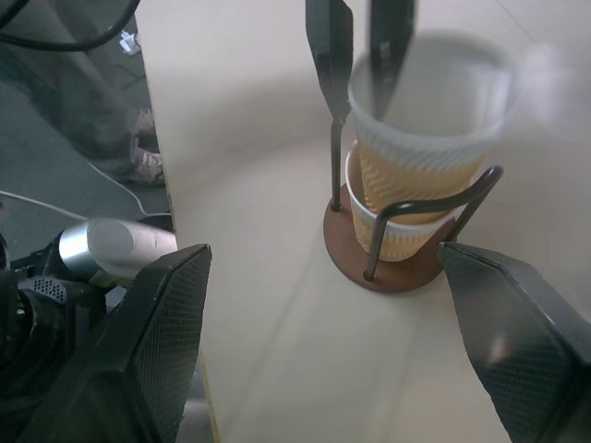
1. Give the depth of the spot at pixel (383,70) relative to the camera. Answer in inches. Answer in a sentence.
In this image, the depth of the spot at pixel (383,70) is roughly 5.7 inches.
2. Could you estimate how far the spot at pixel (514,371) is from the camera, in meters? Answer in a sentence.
From where the picture was taken, the spot at pixel (514,371) is about 0.069 meters away.
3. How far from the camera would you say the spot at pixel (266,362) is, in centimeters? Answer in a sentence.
The spot at pixel (266,362) lies at roughly 26.4 centimeters from the camera.
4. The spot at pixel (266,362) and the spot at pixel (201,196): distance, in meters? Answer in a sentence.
The direct distance between the spot at pixel (266,362) and the spot at pixel (201,196) works out to 0.154 meters.
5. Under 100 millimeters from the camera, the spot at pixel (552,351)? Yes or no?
yes
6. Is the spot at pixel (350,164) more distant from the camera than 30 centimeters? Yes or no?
no
